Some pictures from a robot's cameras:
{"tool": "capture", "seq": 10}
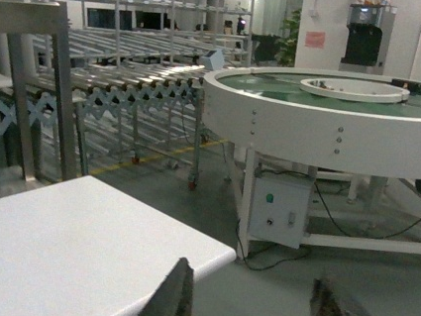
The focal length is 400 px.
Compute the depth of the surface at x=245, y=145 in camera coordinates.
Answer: 1.75 metres
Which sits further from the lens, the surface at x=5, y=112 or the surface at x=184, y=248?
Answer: the surface at x=5, y=112
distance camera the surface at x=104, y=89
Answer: 2.03 metres
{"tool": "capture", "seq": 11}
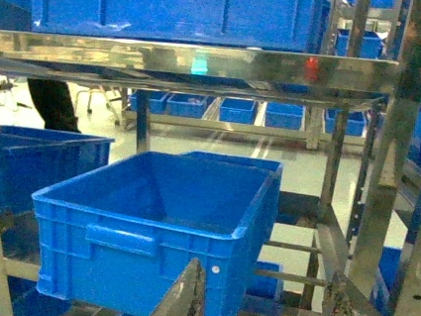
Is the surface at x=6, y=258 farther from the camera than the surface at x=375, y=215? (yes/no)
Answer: yes
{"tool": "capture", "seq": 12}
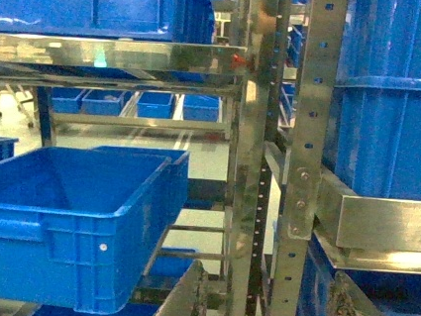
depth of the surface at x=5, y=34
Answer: 0.57 metres
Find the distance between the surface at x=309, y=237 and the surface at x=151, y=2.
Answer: 0.45 metres
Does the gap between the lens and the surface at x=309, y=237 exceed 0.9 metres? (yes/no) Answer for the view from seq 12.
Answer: no
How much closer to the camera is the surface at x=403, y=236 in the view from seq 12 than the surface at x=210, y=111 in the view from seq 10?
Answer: 1.43 metres
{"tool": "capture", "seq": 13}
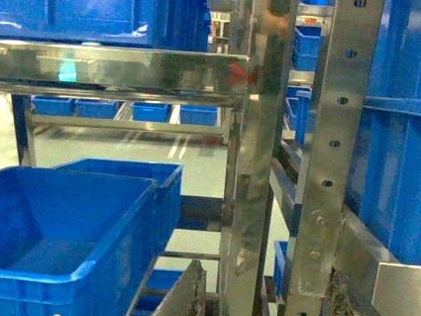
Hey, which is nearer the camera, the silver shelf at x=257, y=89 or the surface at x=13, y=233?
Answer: the silver shelf at x=257, y=89
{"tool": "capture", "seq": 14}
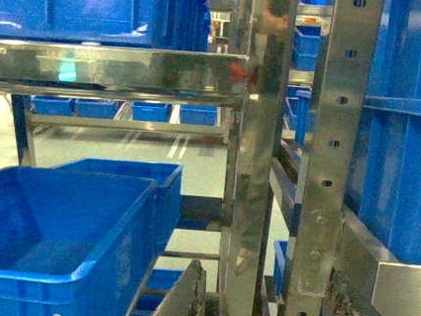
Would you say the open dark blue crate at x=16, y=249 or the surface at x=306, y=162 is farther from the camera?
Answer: the open dark blue crate at x=16, y=249
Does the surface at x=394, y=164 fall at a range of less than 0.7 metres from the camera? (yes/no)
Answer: yes
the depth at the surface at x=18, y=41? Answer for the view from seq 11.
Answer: 0.59 metres
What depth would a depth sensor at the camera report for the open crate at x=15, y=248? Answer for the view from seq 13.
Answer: 0.80 metres
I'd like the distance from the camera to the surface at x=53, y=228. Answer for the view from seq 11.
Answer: 0.57 metres
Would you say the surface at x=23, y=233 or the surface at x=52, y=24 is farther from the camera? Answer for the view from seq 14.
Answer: the surface at x=23, y=233
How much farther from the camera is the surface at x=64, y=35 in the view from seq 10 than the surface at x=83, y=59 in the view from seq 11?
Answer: 0.65 metres
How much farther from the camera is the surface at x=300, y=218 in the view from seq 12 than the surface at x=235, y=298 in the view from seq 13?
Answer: 0.16 metres
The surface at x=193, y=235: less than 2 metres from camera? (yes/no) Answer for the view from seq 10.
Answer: yes
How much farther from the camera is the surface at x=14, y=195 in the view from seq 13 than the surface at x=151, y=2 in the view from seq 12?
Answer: 0.22 metres
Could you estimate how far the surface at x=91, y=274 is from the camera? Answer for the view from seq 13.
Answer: 0.43 metres
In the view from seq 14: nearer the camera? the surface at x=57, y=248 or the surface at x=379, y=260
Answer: the surface at x=379, y=260
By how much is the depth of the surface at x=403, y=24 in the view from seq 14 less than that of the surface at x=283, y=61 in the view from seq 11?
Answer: 0.07 metres
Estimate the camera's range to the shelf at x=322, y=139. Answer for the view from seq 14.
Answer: 0.46 metres
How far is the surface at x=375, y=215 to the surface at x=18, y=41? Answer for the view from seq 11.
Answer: 0.57 metres
